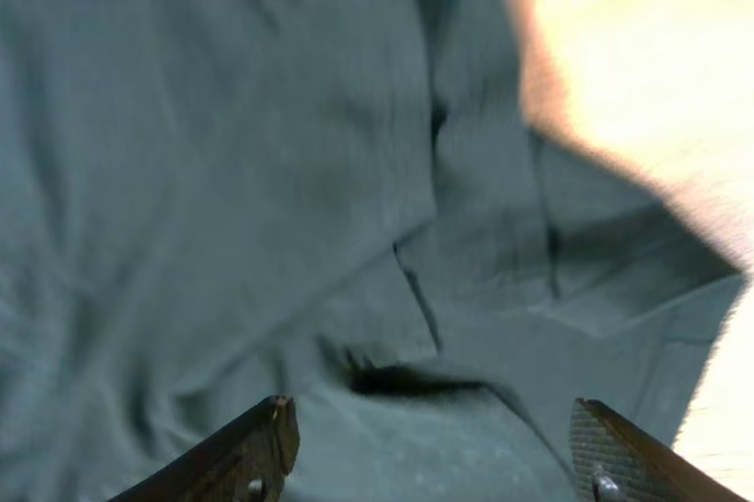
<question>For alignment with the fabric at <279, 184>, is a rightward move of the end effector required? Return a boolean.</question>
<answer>false</answer>
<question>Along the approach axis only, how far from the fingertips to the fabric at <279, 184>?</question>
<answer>14.3 centimeters</answer>
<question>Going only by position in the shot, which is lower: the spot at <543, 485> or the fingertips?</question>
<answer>the spot at <543, 485></answer>
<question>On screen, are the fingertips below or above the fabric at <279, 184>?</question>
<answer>below</answer>
